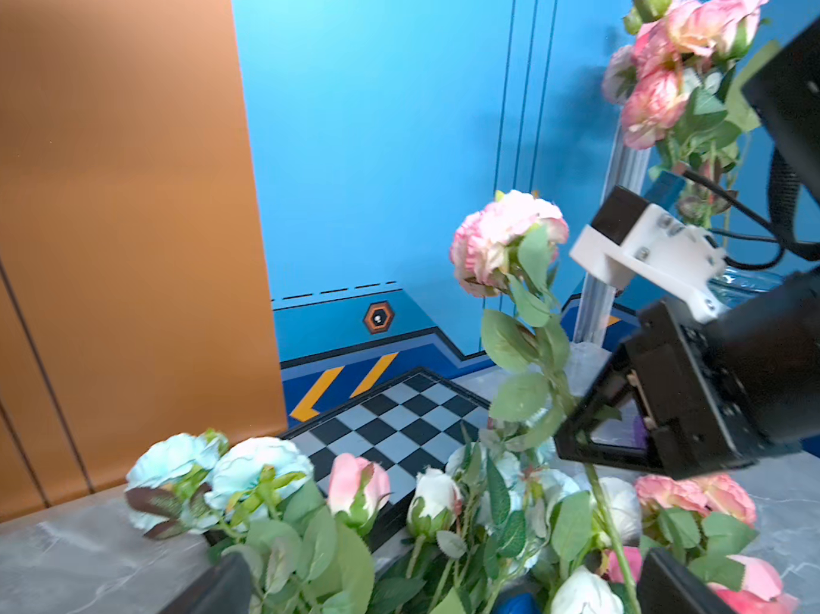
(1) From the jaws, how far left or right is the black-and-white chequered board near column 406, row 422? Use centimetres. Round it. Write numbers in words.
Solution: Five centimetres left
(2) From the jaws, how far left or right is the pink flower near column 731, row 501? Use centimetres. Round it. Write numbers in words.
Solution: Twenty-six centimetres right
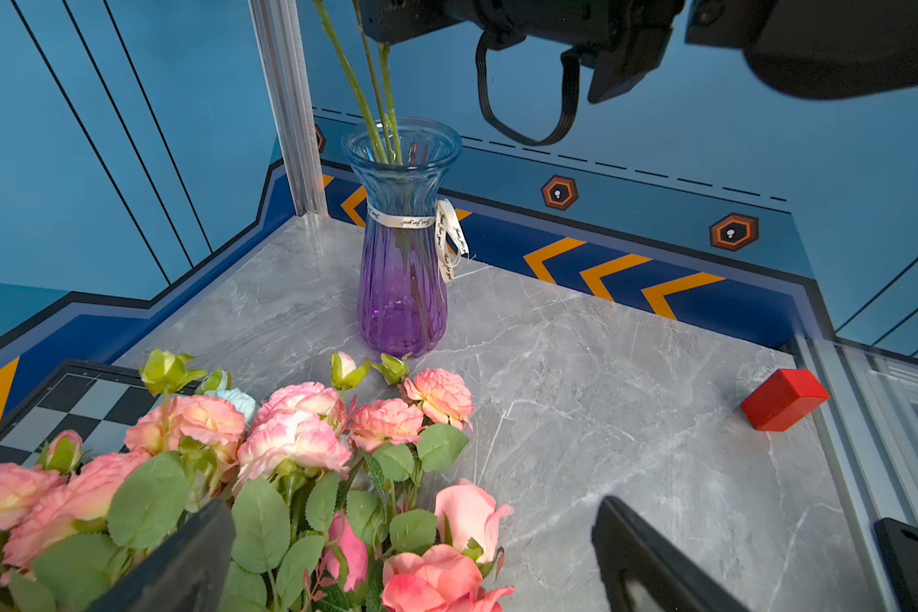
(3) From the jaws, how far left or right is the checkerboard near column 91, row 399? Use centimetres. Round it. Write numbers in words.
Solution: Thirty-one centimetres left
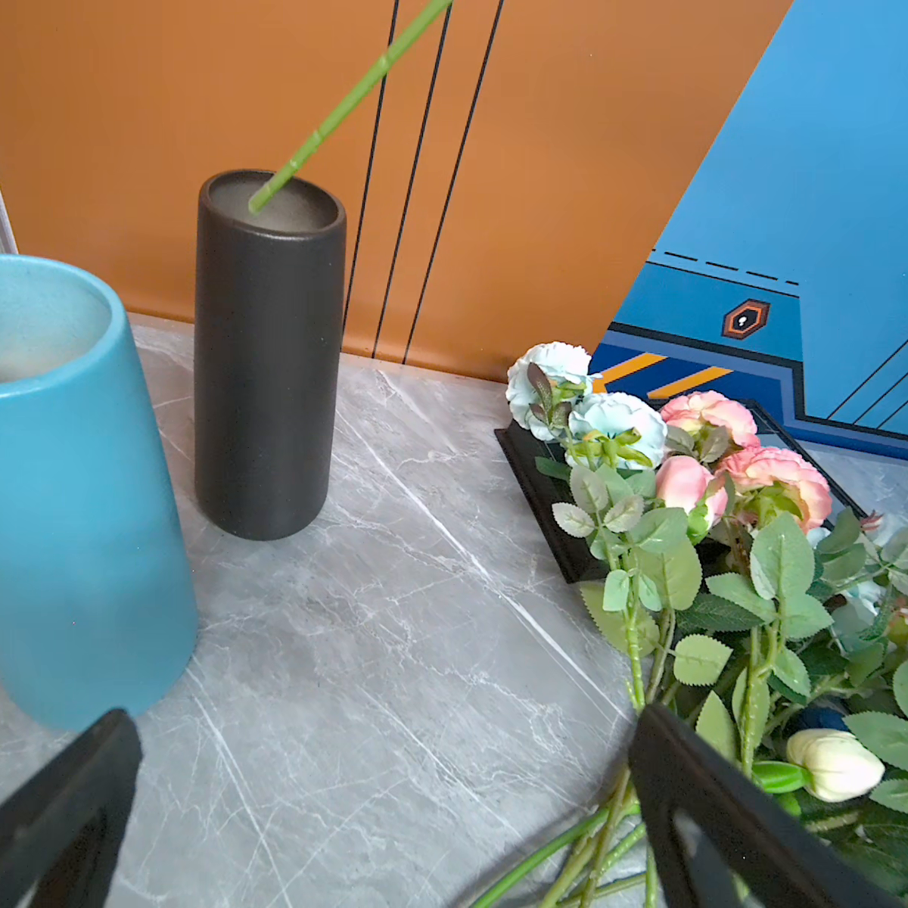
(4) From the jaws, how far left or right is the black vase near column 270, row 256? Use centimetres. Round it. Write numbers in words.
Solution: Five centimetres left
